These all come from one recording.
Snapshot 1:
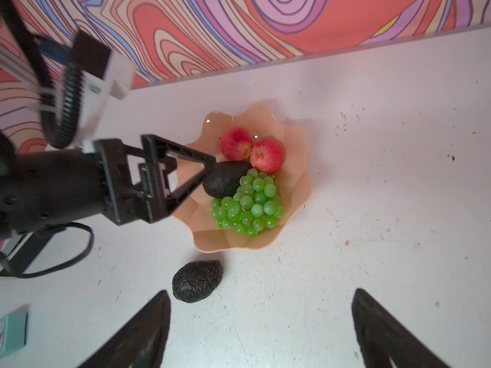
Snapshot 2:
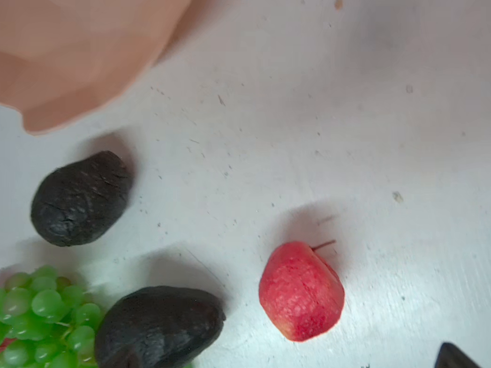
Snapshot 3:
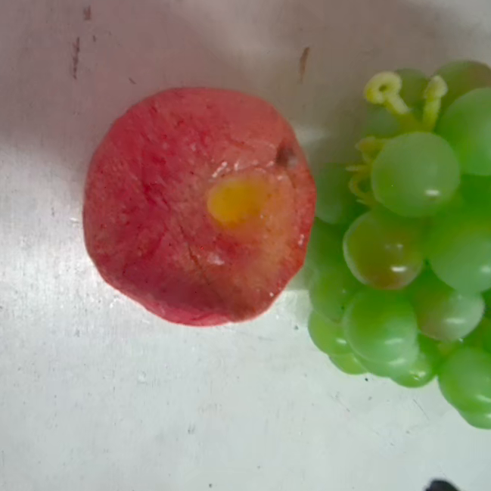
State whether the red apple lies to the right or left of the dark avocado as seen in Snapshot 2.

right

